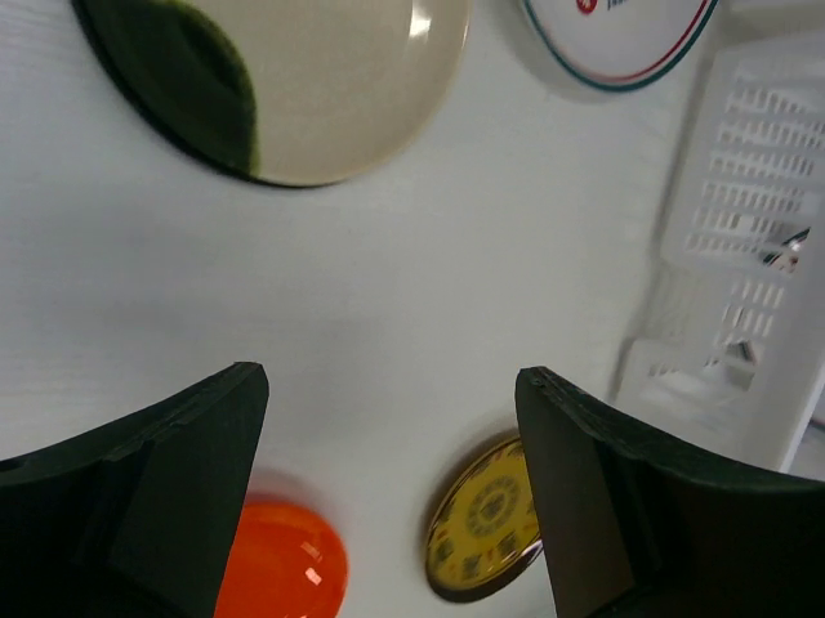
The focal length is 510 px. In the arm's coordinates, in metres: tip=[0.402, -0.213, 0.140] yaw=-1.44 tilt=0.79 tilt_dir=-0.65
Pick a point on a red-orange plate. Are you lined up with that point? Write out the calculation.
Red-orange plate: at (288, 556)
Spot straight below the gripper: (258, 284)
Gap right in the picture ≈ -0.001 m
Gap up in the picture ≈ -0.162 m
Picture right, in the arm's axes = (cos(yaw), sin(yaw)) = (cos(-1.44), sin(-1.44)) = (0.130, -0.991)
Picture up, in the arm's axes = (-sin(yaw), cos(yaw)) = (0.991, 0.130)
Move = gap right * picture right + gap up * picture up = -0.001 * (0.130, -0.991) + (-0.162) * (0.991, 0.130) = (-0.161, -0.020) m
New position = tip + move = (0.402, -0.213) + (-0.161, -0.020) = (0.241, -0.233) m
Length of the move = sqrt((-0.161)^2 + (-0.020)^2) = 0.162 m
Lined up (within 0.02 m)? 0.162 >= 0.02, so no
